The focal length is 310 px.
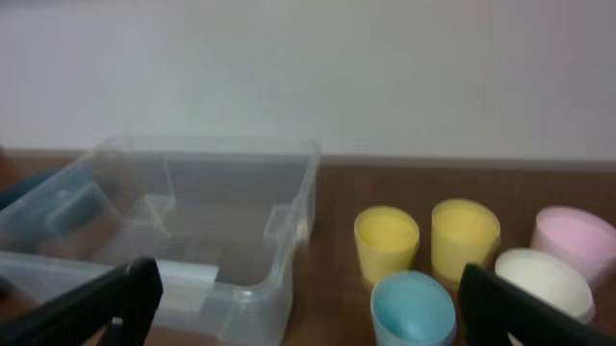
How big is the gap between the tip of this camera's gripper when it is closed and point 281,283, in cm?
19.1

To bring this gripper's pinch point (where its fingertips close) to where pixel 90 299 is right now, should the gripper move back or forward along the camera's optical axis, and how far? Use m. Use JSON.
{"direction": "back", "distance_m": 0.023}

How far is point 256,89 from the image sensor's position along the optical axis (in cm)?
60.5

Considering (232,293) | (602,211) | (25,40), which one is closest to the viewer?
(232,293)

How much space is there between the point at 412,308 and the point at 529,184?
1.260ft

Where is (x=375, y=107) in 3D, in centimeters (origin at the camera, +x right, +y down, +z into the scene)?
(13.4, -12.2, 59.2)

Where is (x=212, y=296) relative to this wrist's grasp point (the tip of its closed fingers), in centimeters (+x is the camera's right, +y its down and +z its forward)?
(-8.0, 7.3, 17.4)

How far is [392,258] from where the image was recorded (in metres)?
0.354

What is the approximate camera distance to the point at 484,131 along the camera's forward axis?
1.914 feet

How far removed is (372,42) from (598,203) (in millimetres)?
448

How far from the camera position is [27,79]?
2.318 feet

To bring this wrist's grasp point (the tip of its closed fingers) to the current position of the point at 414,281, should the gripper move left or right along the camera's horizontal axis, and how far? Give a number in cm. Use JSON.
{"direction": "right", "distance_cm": 11.2}

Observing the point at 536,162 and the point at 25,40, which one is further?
the point at 25,40

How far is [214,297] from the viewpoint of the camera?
0.270 metres

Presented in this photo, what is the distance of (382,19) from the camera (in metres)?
0.503

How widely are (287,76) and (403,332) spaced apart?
451 mm

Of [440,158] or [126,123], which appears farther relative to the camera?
[126,123]

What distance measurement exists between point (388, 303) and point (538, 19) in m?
0.482

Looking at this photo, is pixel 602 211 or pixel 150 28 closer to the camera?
pixel 602 211

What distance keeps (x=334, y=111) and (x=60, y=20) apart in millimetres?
565

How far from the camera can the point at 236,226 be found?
0.519 meters

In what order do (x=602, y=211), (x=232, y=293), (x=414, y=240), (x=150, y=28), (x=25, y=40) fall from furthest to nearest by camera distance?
(x=25, y=40) > (x=150, y=28) > (x=602, y=211) > (x=414, y=240) > (x=232, y=293)

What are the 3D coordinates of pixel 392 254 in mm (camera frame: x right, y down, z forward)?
(98, 93, 350)

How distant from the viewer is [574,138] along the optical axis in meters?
0.562

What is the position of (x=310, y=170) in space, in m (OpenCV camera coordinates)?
(0.007, -0.001, 0.400)

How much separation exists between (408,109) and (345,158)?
164mm

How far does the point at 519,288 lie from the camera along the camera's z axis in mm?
74
